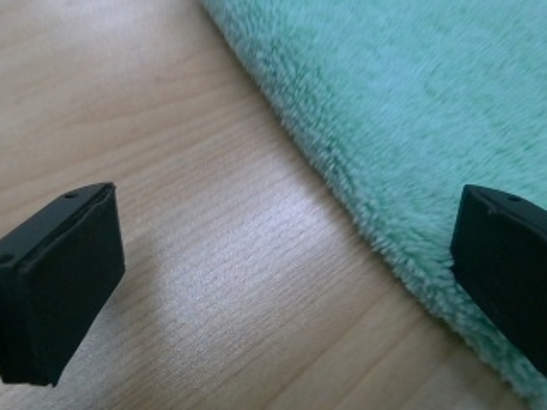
<question>Would you say the point at (243, 106) or the point at (368, 363) is farther from the camera? Answer in a sentence.</question>
<answer>Between the point at (243, 106) and the point at (368, 363), the greater distance from the camera belongs to the point at (243, 106).</answer>
<question>does the camera sit more than 5.2 centimeters from the point at (308, 246)</question>
<answer>yep</answer>
<question>Given 7 centimeters, is the point at (510, 163) nearer the camera than that?</question>
<answer>nope</answer>
<question>Find out if the point at (180, 392) is farther than 20 centimeters from the camera</question>
<answer>nope</answer>
<question>How far does the camera sit from the point at (356, 210)? Tell me briefly.</question>
<answer>The depth of the point at (356, 210) is 11.1 centimeters.</answer>
